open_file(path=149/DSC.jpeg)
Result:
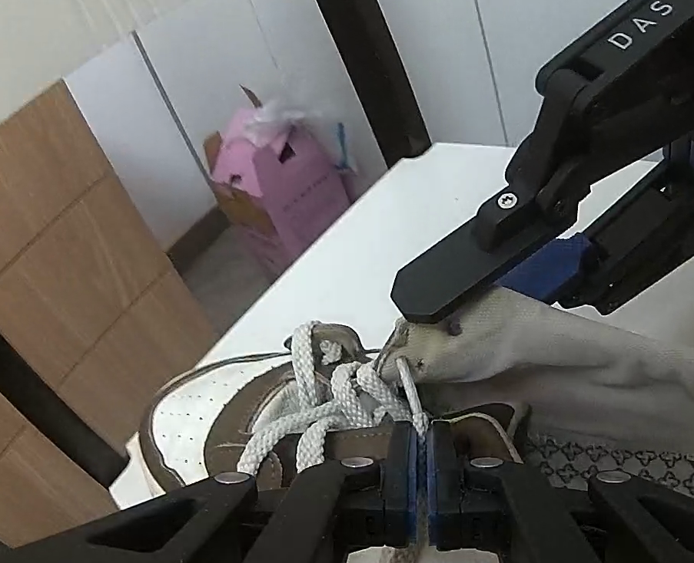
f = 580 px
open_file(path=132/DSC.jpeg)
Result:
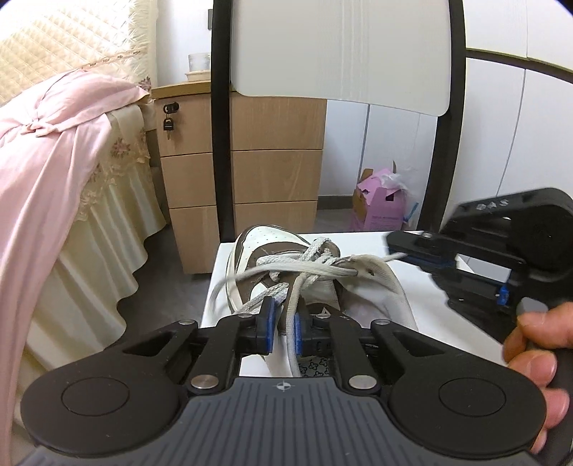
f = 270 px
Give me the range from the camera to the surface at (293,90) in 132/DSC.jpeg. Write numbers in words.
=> Two hundred seventy-eight millimetres.
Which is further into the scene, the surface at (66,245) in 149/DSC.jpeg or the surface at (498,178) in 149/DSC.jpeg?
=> The surface at (66,245) in 149/DSC.jpeg.
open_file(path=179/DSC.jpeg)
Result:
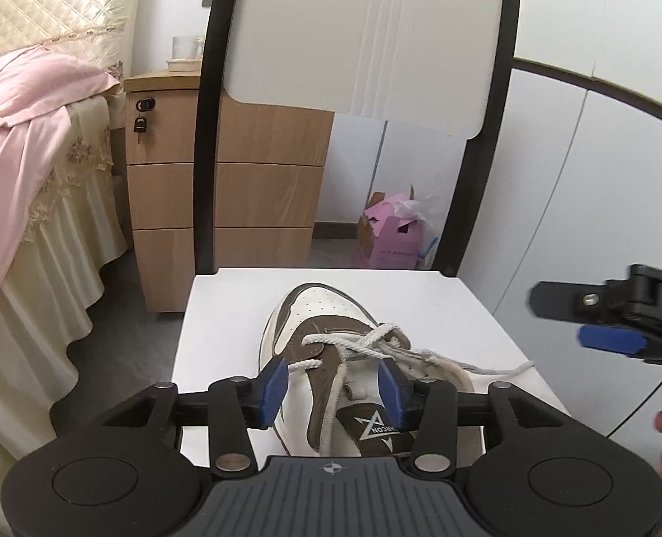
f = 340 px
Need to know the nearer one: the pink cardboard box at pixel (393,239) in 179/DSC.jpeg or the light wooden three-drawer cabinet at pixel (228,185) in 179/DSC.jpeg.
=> The light wooden three-drawer cabinet.
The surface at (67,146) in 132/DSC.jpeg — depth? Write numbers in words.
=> Three hundred fifty-seven millimetres.
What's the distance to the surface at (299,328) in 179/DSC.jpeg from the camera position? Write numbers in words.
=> Two hundred fourteen millimetres.
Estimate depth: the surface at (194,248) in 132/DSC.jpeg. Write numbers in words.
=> Seven hundred fifty-two millimetres.
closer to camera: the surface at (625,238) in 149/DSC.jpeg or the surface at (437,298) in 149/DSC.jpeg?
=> The surface at (437,298) in 149/DSC.jpeg.
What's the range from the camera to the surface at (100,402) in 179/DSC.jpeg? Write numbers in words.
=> Five hundred sixty-eight millimetres.
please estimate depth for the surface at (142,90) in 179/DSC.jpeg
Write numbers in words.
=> Four hundred seventy-eight millimetres.
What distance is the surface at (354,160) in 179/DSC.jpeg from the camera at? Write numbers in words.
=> One thousand one hundred seventy-one millimetres.
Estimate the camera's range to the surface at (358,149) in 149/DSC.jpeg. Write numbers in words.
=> Eight hundred twenty-eight millimetres.
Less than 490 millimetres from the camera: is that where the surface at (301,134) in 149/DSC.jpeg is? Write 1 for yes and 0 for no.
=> 0
